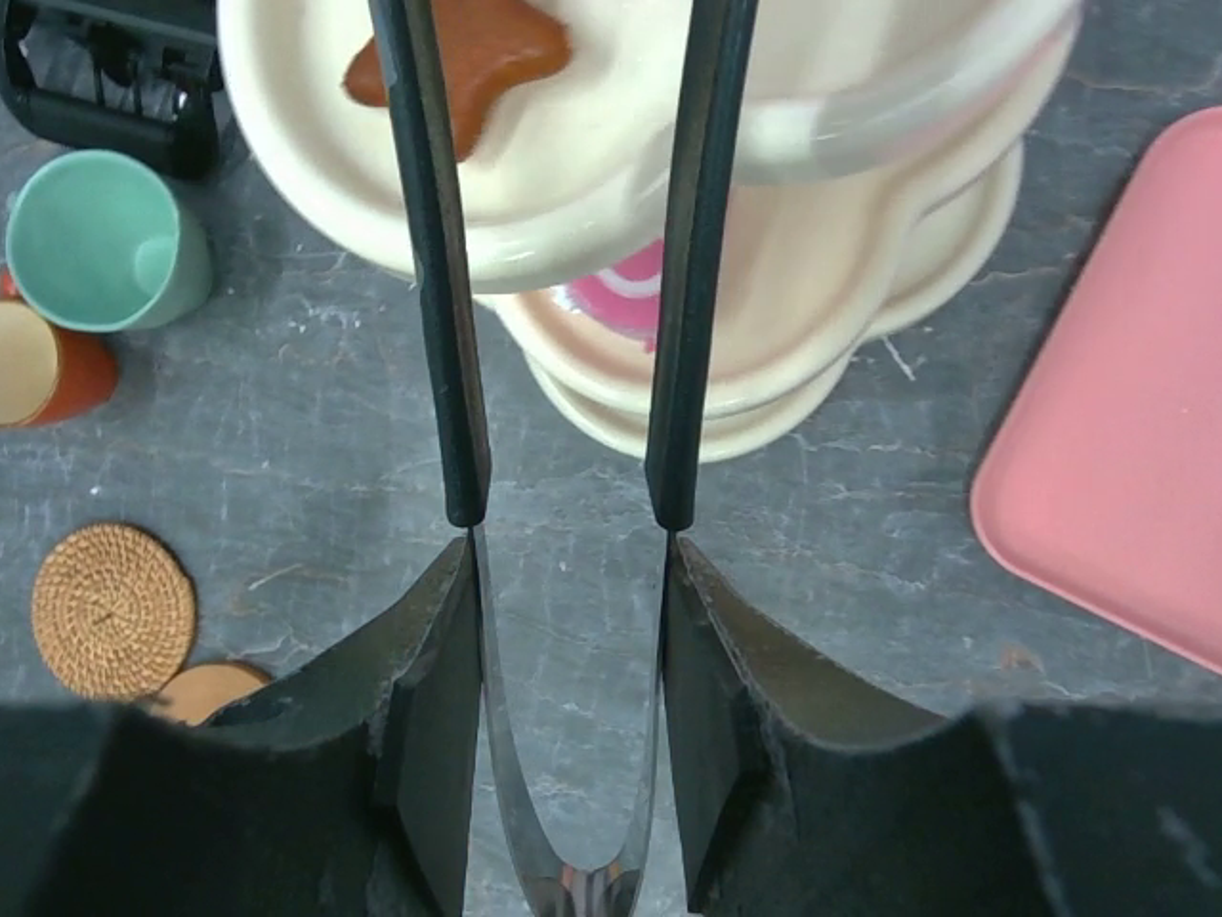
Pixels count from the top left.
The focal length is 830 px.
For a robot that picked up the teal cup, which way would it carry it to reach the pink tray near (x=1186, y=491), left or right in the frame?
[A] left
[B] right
B
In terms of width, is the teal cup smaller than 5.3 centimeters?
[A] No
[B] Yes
A
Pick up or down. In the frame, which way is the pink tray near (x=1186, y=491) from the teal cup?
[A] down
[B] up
A
